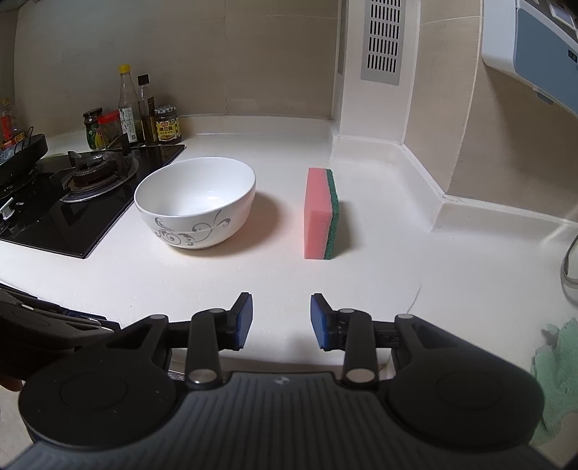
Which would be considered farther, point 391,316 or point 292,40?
point 292,40

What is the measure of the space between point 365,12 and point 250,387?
0.584m

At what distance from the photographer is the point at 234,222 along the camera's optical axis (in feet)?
1.005

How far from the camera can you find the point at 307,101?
63.6 cm

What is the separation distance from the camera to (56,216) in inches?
14.84

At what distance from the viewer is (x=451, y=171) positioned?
0.334 metres

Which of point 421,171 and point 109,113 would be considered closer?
point 421,171

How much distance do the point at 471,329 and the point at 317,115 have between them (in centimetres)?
60.3

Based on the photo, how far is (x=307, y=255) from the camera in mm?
323

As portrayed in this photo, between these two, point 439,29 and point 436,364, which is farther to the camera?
point 439,29

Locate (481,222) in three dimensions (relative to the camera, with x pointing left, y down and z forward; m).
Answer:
(-0.327, -0.015, 0.353)

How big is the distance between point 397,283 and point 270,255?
0.159m

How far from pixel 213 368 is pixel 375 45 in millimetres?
571

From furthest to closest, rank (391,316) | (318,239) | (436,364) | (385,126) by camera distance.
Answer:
(385,126) → (318,239) → (391,316) → (436,364)

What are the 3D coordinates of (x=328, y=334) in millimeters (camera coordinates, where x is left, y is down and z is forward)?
(-18, 39, 97)

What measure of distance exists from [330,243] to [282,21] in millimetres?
565

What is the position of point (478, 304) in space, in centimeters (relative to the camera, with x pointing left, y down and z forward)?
(-24.6, 9.1, 26.3)

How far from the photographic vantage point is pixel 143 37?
530 mm

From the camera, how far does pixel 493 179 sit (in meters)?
0.318

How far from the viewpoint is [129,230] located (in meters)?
0.360

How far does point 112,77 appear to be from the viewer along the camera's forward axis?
1.959ft

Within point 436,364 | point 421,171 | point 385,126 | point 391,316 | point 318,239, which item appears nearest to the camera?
point 436,364

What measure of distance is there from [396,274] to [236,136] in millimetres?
545
